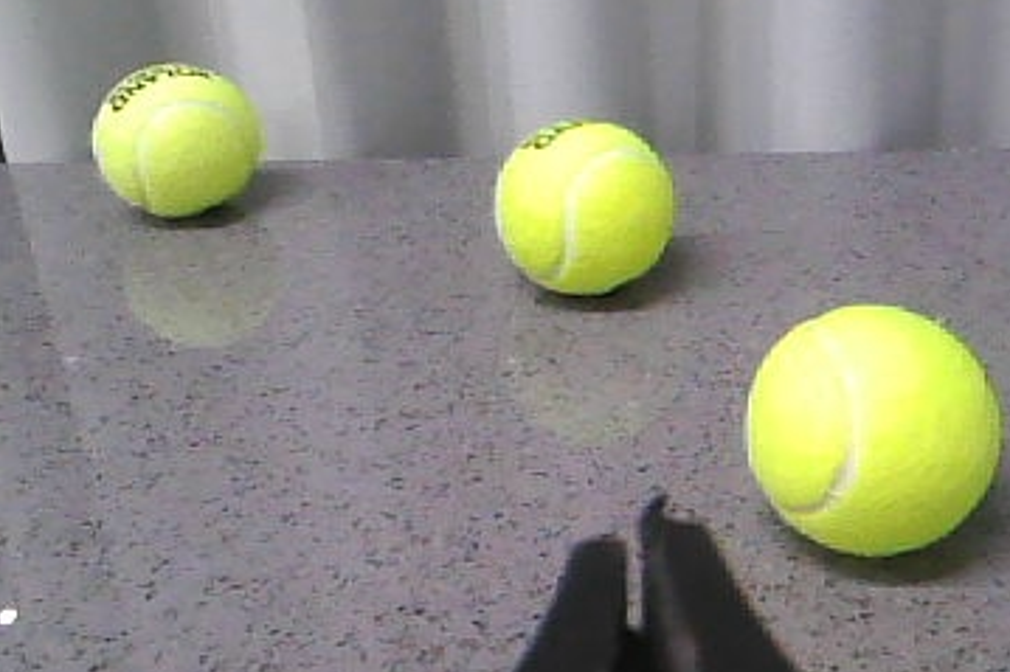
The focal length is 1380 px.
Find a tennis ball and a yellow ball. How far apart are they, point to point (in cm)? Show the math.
Tennis ball: pixel (873, 414), depth ~ 35.1 cm
Yellow ball: pixel (173, 133), depth ~ 58.7 cm
Gap in the image plane ~ 26.9 cm
Depth gap = 58.7 - 35.1 = 23.6 cm
Distance = sqrt(gap in the image plane**2 + depth gap**2) = sqrt(26.9**2 + 23.6**2) = 35.8 cm
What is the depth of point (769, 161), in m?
0.672
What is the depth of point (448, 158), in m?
0.695
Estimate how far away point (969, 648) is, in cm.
34.5
